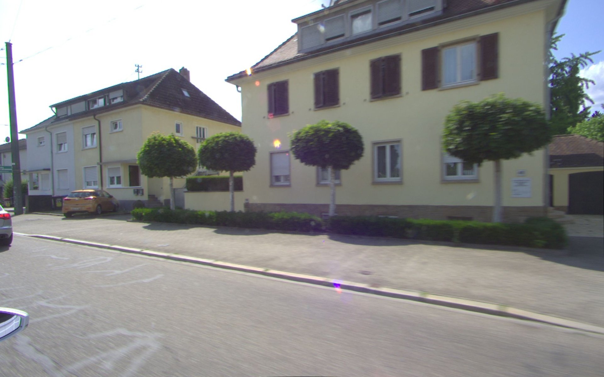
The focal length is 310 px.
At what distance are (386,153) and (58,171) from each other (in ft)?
89.9

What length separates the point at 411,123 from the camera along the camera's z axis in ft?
37.1

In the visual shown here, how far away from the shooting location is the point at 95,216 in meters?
17.6

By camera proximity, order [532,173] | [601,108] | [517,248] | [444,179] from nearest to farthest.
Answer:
1. [517,248]
2. [532,173]
3. [444,179]
4. [601,108]

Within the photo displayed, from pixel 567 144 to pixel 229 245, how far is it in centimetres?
1975

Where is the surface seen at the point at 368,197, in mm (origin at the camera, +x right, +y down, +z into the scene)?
(2609, 136, 12232)

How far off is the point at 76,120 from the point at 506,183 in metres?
27.5

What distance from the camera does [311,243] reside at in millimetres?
8309

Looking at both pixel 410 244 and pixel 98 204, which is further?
pixel 98 204

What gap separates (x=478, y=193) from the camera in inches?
404

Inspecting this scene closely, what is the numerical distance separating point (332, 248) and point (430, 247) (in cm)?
240

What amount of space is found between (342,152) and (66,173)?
25.9m

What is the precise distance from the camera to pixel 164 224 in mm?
13472

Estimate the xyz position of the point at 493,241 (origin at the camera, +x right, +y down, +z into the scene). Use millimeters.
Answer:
(4412, 1052, 7143)

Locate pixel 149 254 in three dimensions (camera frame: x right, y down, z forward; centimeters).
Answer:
(-378, 144, 761)

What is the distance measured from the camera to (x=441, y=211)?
10829 millimetres

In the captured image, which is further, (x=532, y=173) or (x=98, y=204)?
(x=98, y=204)

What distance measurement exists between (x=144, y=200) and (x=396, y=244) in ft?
57.2

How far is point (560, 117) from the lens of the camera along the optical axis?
27.9m

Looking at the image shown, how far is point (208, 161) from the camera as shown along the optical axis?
12.0 metres

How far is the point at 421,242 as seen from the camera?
313 inches

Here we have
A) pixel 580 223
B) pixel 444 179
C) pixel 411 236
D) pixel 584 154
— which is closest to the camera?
pixel 411 236

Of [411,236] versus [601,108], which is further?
[601,108]
